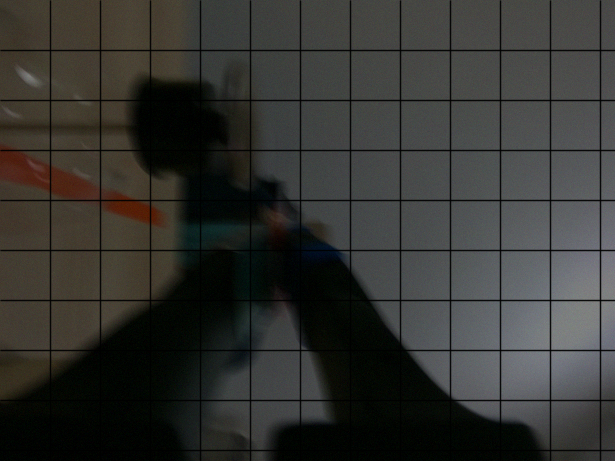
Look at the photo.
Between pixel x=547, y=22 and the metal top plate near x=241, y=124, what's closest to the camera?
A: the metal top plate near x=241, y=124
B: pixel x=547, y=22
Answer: A
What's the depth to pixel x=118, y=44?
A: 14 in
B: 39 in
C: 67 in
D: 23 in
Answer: A
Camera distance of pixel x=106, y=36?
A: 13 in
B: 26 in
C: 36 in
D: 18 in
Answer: A
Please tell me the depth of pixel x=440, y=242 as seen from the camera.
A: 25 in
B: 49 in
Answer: B
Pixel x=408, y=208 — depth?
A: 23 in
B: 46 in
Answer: B
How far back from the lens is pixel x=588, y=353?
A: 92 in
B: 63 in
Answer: B
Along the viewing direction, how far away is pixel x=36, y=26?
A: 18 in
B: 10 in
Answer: B
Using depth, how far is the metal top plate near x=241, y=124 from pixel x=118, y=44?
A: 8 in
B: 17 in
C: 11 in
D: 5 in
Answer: C
